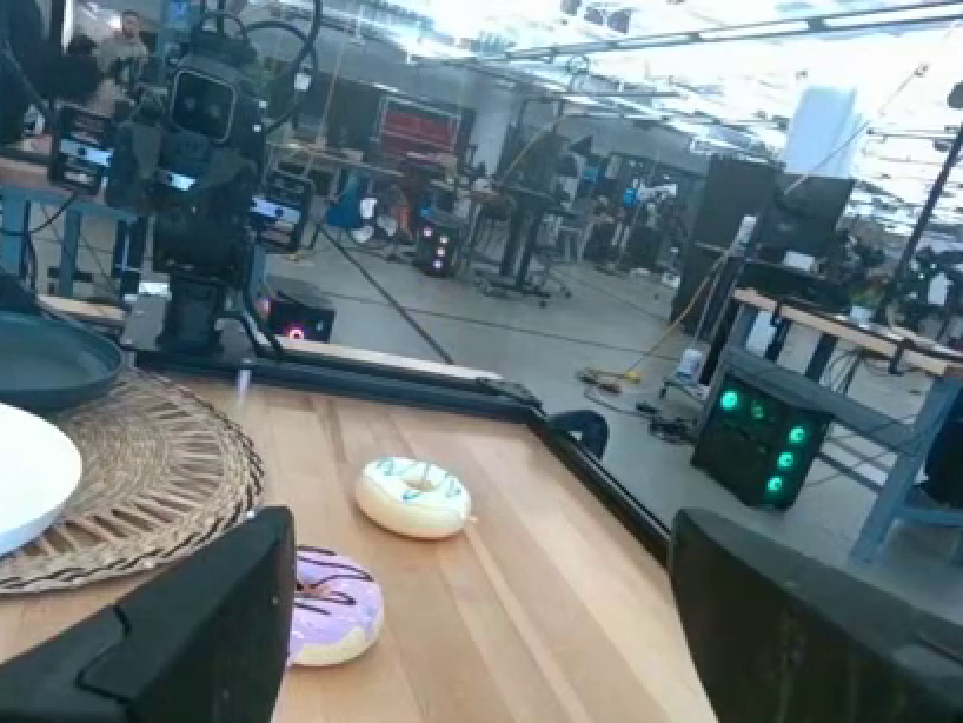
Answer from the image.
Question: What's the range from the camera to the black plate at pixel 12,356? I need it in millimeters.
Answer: 629 millimeters

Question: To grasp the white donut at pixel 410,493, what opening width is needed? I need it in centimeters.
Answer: 8.2 centimeters

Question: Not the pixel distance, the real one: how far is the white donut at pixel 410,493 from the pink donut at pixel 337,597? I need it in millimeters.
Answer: 157 millimeters

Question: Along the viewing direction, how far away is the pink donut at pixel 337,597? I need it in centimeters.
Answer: 39.0 centimeters

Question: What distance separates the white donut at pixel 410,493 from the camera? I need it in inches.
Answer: 21.1 inches

